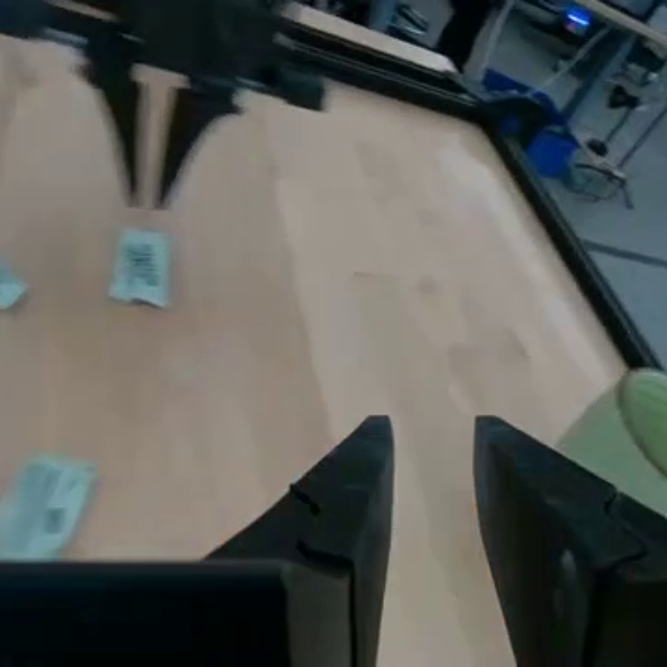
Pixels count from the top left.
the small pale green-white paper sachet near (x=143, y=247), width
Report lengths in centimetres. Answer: It measures about 3.0 cm.
